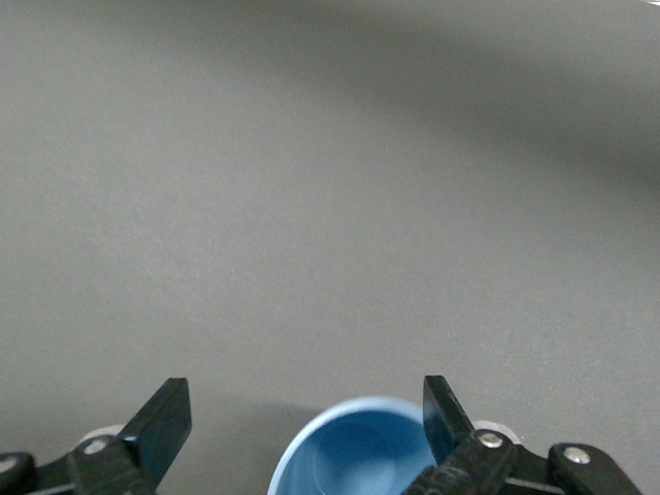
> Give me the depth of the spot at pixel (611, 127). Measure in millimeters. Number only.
329
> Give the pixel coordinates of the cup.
(356, 454)
